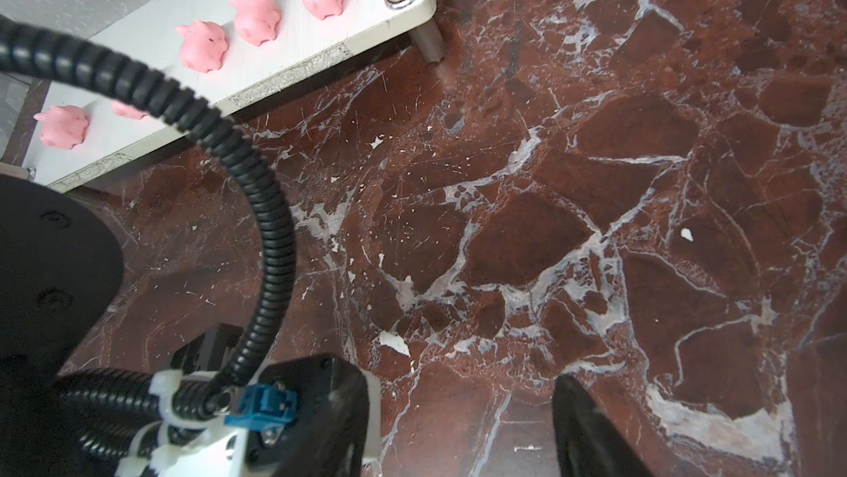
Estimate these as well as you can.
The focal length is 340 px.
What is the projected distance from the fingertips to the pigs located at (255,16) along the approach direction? 10.0 inches
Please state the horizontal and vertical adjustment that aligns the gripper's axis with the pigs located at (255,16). left by 6.3 inches / up by 3.2 inches
